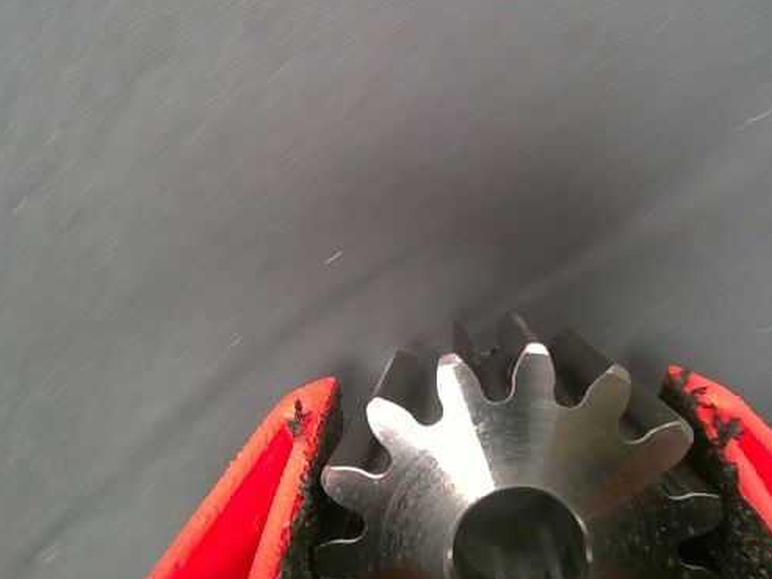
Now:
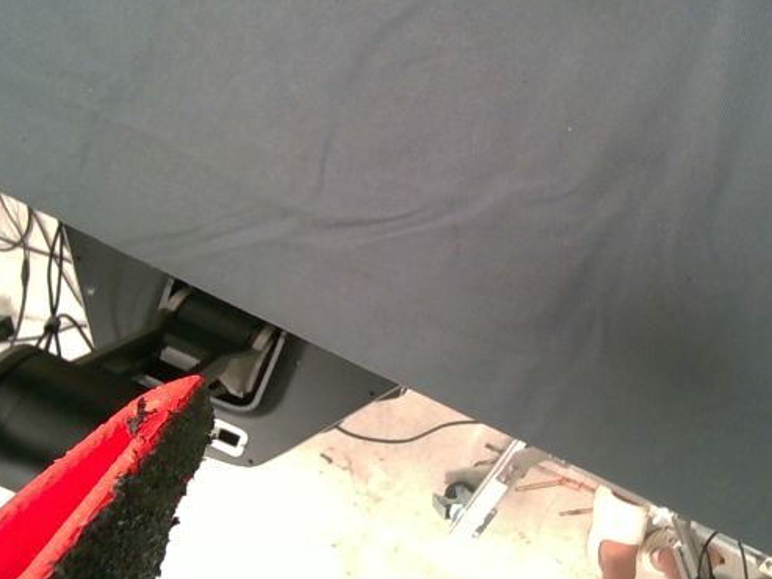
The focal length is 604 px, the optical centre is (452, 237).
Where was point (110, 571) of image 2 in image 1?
on the gripper
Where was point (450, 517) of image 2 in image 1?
out of view
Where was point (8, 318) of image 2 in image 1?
out of view
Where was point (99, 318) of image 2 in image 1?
out of view
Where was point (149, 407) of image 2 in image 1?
on the gripper
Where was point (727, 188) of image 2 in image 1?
out of view
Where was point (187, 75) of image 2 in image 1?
out of view
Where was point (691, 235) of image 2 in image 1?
out of view
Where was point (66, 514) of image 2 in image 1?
on the gripper
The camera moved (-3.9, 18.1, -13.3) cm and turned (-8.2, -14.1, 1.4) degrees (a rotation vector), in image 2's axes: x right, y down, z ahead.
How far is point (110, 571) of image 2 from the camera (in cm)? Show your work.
Same point in image 1: it moves with the camera, so can't triangulate
Depth ≈ 6.9 cm
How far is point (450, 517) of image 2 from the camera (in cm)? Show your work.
Same point in image 1: out of view, so can't triangulate
Depth ≈ 118.2 cm
